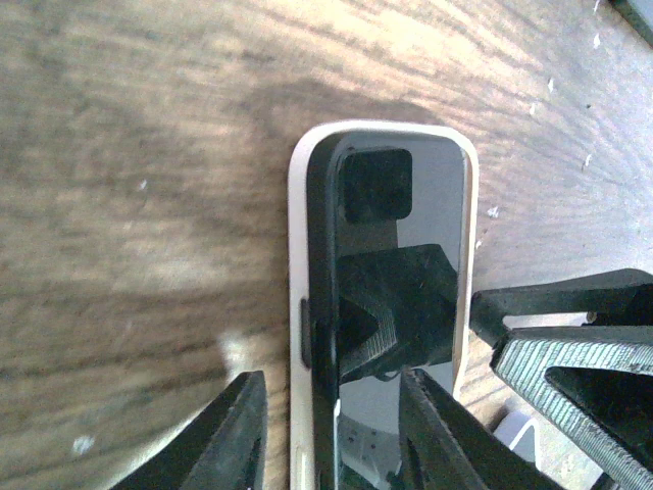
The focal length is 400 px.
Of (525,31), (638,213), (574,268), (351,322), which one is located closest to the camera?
(351,322)

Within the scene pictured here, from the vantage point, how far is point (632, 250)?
357mm

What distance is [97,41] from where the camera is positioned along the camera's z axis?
0.07m

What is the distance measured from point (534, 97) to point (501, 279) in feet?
0.28

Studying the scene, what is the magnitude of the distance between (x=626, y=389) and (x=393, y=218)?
0.11 metres

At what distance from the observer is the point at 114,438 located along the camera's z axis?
0.274 ft

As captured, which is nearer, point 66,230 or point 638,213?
point 66,230

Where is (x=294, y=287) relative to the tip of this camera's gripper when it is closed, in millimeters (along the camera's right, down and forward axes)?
(-10, -25, 9)

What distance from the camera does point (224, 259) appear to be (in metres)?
0.09

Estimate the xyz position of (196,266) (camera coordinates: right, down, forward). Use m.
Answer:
(-0.030, 0.004, 0.089)

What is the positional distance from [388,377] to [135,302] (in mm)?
67

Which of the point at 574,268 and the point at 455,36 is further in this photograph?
the point at 574,268

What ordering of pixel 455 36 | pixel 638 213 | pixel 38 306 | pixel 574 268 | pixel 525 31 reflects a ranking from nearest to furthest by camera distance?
pixel 38 306 < pixel 455 36 < pixel 525 31 < pixel 574 268 < pixel 638 213

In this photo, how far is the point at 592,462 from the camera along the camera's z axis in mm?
386

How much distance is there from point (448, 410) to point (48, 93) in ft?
0.29

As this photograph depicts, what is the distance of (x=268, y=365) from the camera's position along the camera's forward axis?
107 millimetres

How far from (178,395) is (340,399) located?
0.04 metres

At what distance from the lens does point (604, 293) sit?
15.3cm

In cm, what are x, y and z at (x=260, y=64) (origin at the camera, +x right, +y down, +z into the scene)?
(-1.6, -4.2, 9.2)

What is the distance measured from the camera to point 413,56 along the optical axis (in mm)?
125

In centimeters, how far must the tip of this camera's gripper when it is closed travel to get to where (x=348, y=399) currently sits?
0.9

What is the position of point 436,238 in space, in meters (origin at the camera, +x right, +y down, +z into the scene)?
(0.030, -0.003, 0.112)

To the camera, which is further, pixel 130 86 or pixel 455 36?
pixel 455 36

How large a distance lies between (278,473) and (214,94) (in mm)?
103

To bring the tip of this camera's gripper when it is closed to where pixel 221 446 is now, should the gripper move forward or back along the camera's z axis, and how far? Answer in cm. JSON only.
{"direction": "back", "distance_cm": 3.3}

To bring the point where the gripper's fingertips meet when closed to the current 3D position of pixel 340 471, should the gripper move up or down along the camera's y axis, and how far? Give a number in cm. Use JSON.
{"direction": "down", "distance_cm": 2.4}

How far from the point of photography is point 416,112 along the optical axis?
0.430ft
